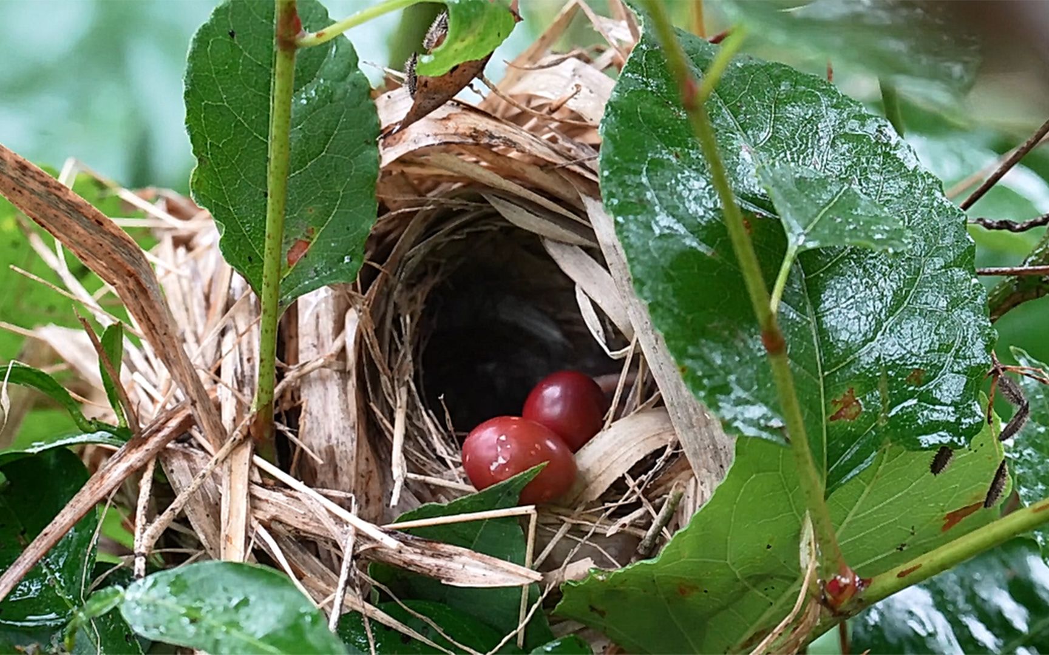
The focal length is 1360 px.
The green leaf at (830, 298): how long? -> 0.078 m.
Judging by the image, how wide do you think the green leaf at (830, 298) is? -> 0.048 m.
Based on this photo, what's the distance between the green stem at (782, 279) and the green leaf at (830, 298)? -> 0.026 m.
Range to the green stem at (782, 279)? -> 0.190 m.
